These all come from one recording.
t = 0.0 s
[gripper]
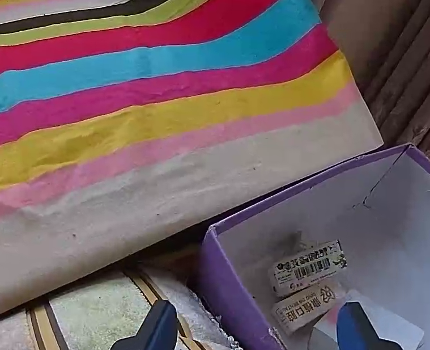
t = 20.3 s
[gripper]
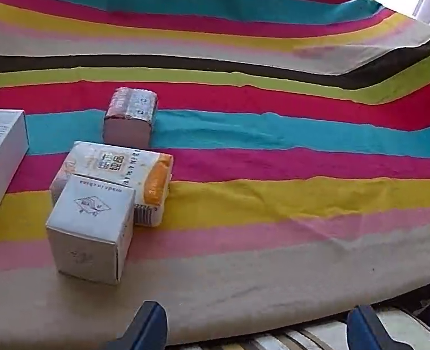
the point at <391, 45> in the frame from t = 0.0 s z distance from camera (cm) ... 90.1
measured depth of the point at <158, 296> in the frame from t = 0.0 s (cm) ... 18.9
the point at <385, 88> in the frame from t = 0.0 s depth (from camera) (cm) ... 92.2
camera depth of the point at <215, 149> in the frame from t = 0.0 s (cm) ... 27.8
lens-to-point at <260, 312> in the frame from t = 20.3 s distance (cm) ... 19.2
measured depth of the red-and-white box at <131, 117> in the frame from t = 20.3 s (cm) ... 26.3
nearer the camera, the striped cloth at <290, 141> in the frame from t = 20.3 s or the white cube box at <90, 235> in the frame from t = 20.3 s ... white cube box
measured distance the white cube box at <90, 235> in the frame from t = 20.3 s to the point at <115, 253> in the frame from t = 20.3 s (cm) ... 1.6
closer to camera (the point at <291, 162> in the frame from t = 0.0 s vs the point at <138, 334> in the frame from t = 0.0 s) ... point at <138, 334> in the frame from t = 0.0 s
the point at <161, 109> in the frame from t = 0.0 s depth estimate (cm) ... 29.8
